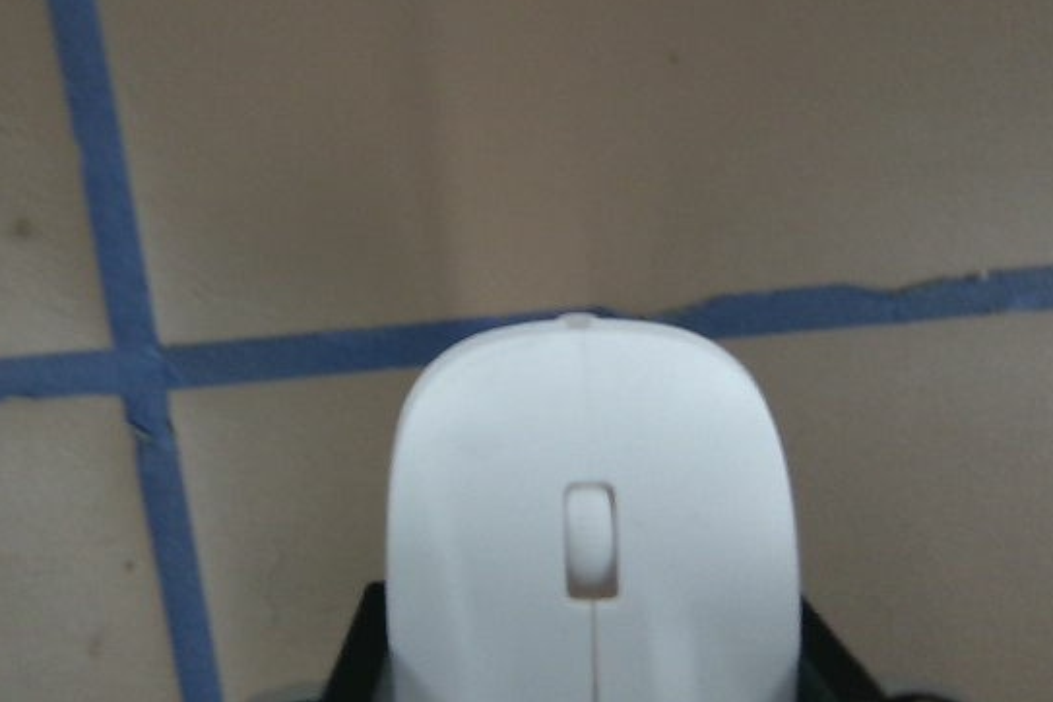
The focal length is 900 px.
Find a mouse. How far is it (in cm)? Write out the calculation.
Location: (596, 576)
Edges: (388, 540), (796, 540)
Size in the image = 796 − 388 = 408 px
Real size ≈ 5.8 cm
Distance from the camera = focal length × real size / size in the image = 900 × 5.8 / 408 = 12.8 cm
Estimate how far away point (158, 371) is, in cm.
19.5
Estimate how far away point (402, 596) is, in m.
0.13
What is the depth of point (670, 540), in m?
0.13
